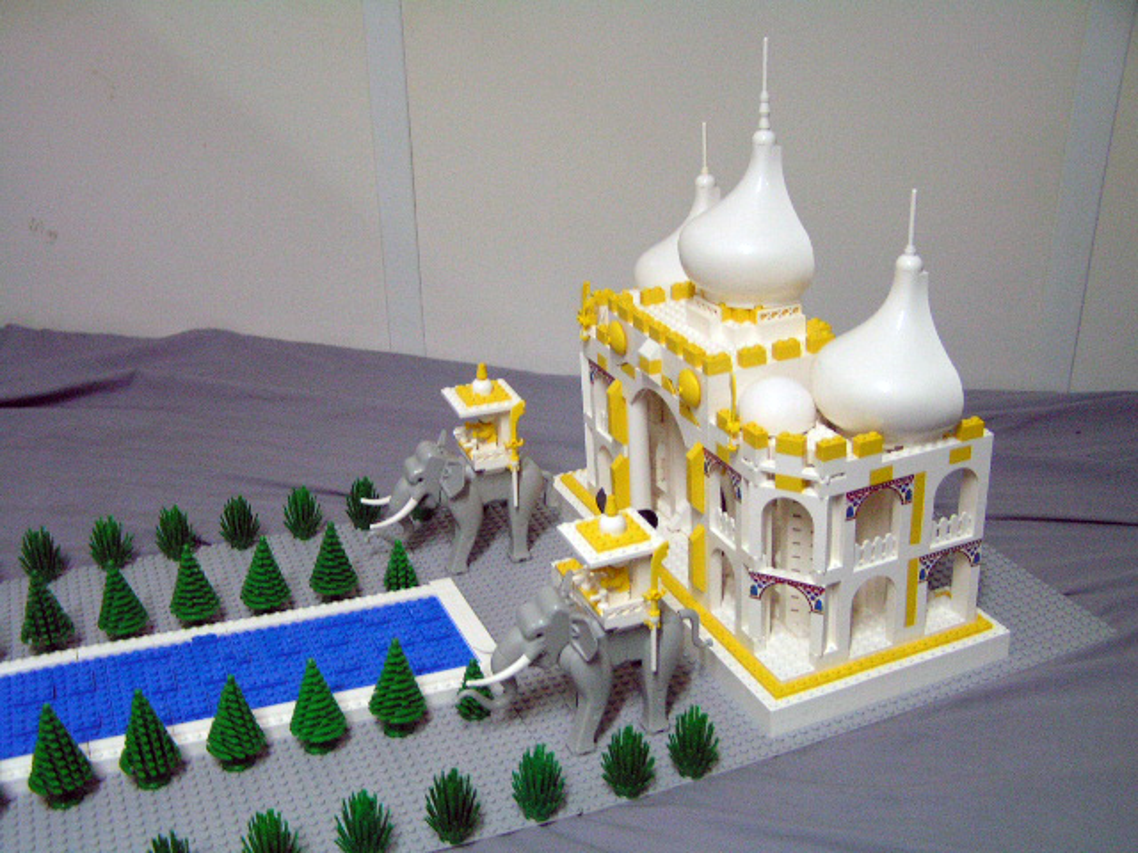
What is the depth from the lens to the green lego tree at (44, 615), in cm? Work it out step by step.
Edge pixels: (37, 576), (37, 654)
Real size parallel to the image plane ≈ 5.2 cm
Size in pixels = 654 - 576 = 78 px
Focal length ≈ 1250 px
Distance from the camera = focal length × real size / size in pixels = 1250 × 5.2 / 78 = 83.3 cm
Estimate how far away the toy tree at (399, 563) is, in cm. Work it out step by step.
Edge pixels: (398, 540), (398, 591)
Real size parallel to the image plane ≈ 3.7 cm
Size in pixels = 591 - 540 = 51 px
Distance from the camera = focal length × real size / size in pixels = 1250 × 3.7 / 51 = 90.7 cm
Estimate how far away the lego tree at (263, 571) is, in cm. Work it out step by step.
Edge pixels: (258, 540), (289, 607)
Real size parallel to the image plane ≈ 5.3 cm
Size in pixels = √((289 - 258)² + (607 - 540)²) = 74 px
Distance from the camera = focal length × real size / size in pixels = 1250 × 5.3 / 74 = 89.5 cm
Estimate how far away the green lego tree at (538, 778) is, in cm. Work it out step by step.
Edge pixels: (539, 743), (538, 823)
Real size parallel to the image plane ≈ 4.4 cm
Size in pixels = √((539 - 538)² + (823 - 743)²) = 80 px
Distance from the camera = focal length × real size / size in pixels = 1250 × 4.4 / 80 = 68.8 cm
